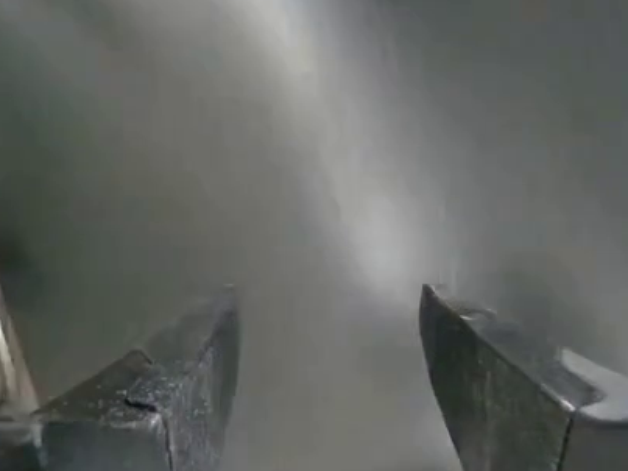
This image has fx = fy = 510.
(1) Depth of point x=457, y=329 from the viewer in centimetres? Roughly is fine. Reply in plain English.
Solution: From the lens, point x=457, y=329 is about 9 cm away.
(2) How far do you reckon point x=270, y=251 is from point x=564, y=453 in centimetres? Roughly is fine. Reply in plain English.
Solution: Straight-line distance, point x=270, y=251 to point x=564, y=453: 23 cm.
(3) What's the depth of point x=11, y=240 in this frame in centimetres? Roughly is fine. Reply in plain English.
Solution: The camera's distance to point x=11, y=240 comes out to 35 cm.
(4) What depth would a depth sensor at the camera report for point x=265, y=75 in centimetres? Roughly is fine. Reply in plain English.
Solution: The distance from the camera to point x=265, y=75 is 30 cm.
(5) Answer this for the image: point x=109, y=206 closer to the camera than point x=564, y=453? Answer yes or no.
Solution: No.
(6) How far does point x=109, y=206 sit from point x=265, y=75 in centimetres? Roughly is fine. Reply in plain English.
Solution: The Euclidean distance from point x=265, y=75 to point x=109, y=206 measures 13 cm.
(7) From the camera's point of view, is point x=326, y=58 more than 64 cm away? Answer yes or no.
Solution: No.
